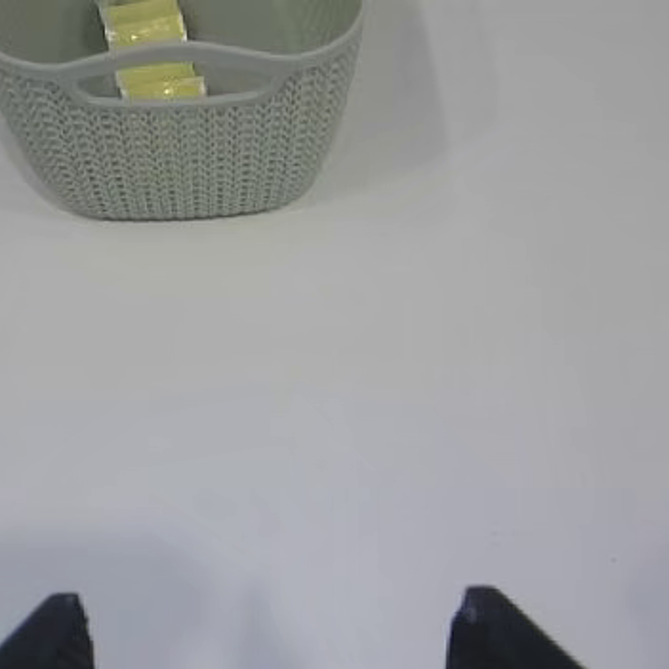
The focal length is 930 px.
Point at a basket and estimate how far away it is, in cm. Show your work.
Location: (239, 151)
Edge pixels: (0, 109), (342, 109)
Span in the image = 342 - 0 = 342 px
Actual span ≈ 13.2 cm
Distance = focal length * actual span / span in the image = 930 * 13.2 / 342 = 35.9 cm
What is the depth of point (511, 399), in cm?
37.1
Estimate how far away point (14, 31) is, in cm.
40.7
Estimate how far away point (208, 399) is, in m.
0.37
